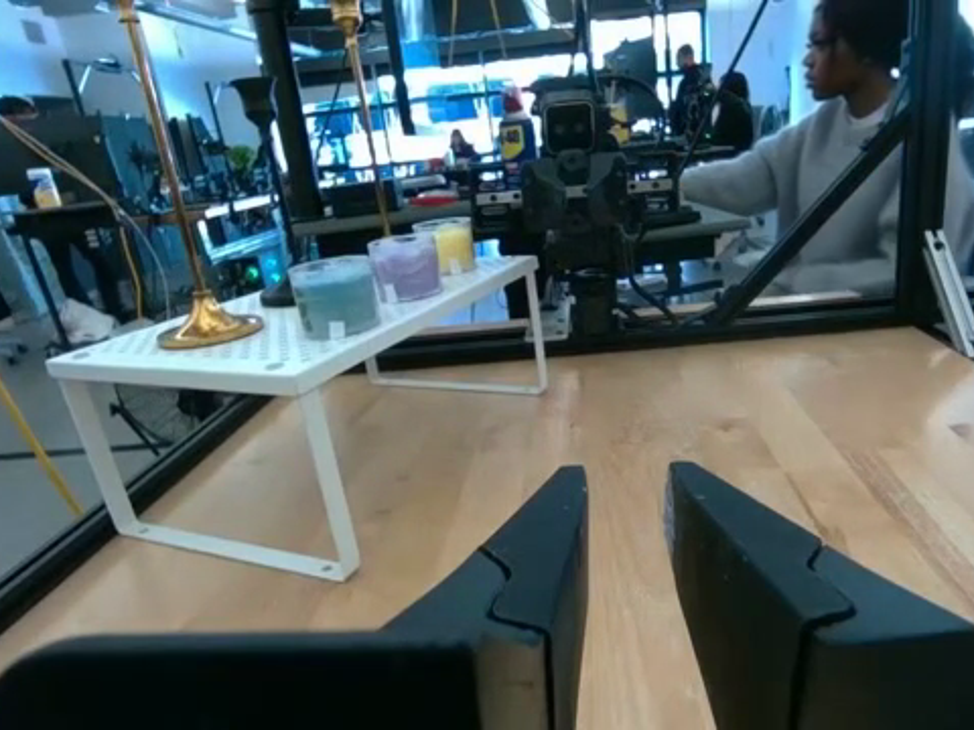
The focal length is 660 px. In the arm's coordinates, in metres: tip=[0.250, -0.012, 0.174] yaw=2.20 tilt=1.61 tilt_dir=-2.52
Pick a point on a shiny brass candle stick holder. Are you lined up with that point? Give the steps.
Shiny brass candle stick holder: at (214, 327)
Going straight down, the gripper lands: below the image
Gap right in the image ≈ -0.243 m
Gap up in the image ≈ 0.320 m
Image right, in the arm's axes = (cos(yaw), sin(yaw)) = (cos(2.20), sin(2.20)) = (-0.589, 0.808)
Image up, in the arm's axes = (-sin(yaw), cos(yaw)) = (-0.808, -0.589)
Move = gap right × image right + gap up × image up = -0.243 × (-0.589, 0.808) + 0.320 × (-0.808, -0.589) = (-0.115, -0.385) m
New position = tip + move = (0.250, -0.012) + (-0.115, -0.385) = (0.135, -0.397) m
Length of the move = √((-0.115)² + (-0.385)²) = 0.402 m
Lined up (within 0.02 m)? 0.402 ≥ 0.02, so no
